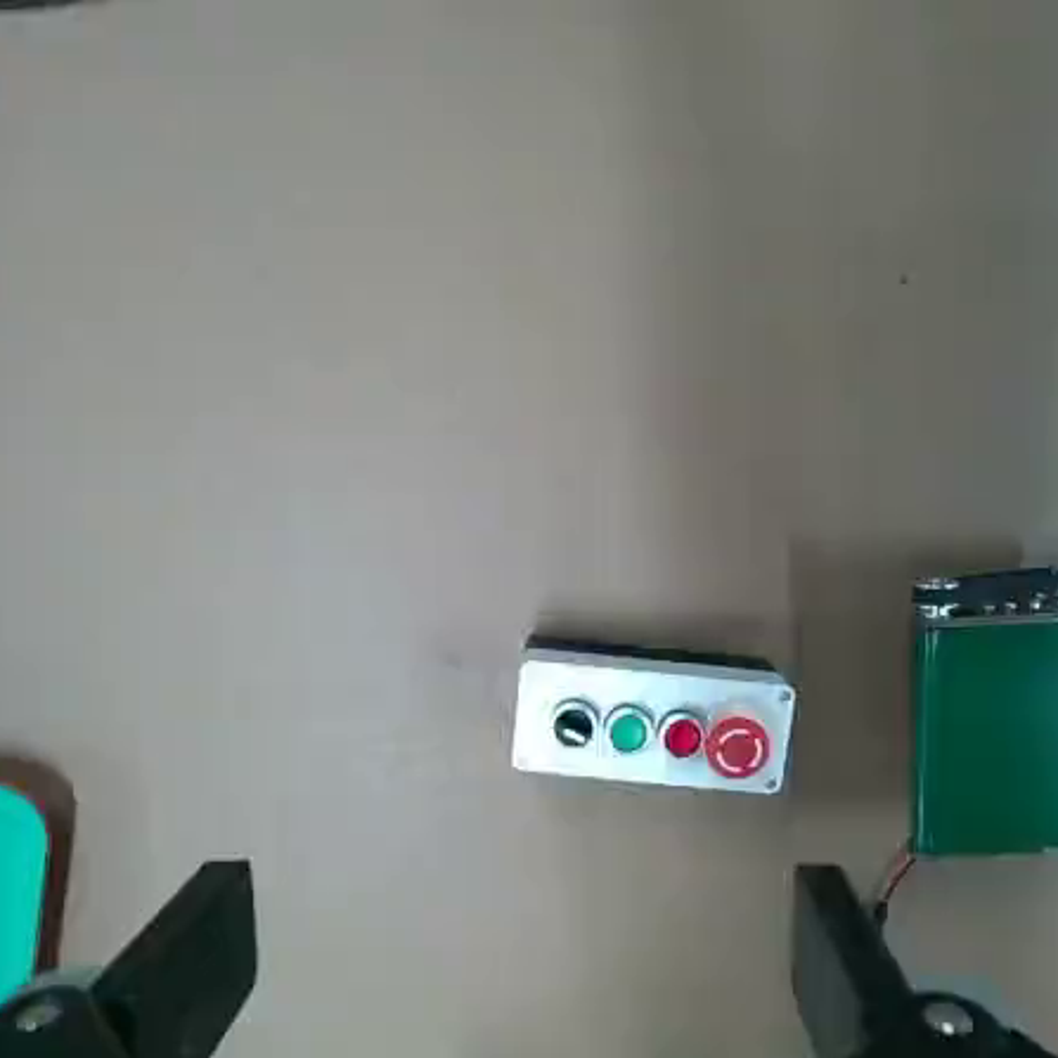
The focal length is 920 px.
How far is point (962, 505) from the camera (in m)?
0.62
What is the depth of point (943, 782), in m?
0.58
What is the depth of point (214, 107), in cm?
56.3
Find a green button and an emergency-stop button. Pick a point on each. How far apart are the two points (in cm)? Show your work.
Green button: pixel (630, 732), depth ≈ 55.9 cm
Emergency-stop button: pixel (734, 744), depth ≈ 55.2 cm
Offset across the image ≈ 6.2 cm
Depth offset = 55.9 - 55.2 = 0.7 cm
Straight-line distance = √(offset across the image² + depth offset²) = √(6.2² + 0.7²) = 6.2 cm
